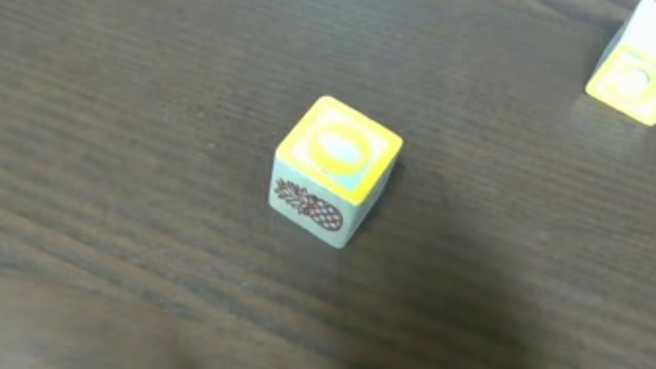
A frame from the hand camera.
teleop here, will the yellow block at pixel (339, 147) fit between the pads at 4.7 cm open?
yes
